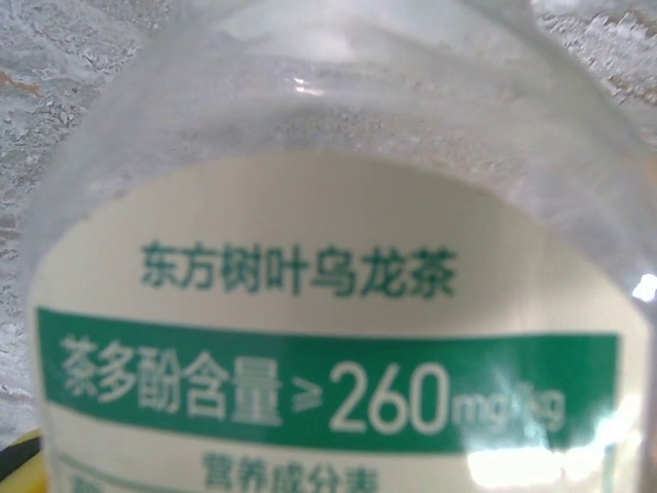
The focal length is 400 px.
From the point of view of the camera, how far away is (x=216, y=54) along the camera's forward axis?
12.1 centimetres

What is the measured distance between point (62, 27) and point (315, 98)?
7.8 centimetres

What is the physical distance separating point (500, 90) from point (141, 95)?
0.110m

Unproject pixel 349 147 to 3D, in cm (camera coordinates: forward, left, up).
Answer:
(12.3, -0.5, 3.0)

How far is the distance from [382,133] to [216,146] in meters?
0.051

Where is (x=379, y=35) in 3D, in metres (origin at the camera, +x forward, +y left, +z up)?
(0.122, -0.014, 0.064)

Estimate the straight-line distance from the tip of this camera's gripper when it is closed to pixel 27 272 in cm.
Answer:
10.3

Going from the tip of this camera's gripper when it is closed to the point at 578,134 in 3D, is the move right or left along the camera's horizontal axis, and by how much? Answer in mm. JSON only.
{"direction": "right", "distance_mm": 75}

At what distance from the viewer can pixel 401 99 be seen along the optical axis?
4.83 inches

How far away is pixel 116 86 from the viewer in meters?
0.120

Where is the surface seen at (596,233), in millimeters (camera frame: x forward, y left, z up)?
(126, -83, 4)

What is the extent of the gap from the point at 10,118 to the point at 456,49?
5.37 inches

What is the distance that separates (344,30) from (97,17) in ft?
0.243

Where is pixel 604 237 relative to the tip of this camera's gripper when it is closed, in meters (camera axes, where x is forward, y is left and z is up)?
(0.034, -0.085, 0.038)

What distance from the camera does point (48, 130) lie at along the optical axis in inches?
4.74

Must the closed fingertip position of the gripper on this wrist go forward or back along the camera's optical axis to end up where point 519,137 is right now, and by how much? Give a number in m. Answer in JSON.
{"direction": "forward", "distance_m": 0.031}

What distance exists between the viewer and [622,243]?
12.7cm

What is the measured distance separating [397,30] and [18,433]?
171mm

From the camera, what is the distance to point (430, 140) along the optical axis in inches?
4.86

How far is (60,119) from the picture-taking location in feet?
0.395

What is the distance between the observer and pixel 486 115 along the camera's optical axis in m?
0.124

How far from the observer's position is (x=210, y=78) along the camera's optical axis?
0.121 metres
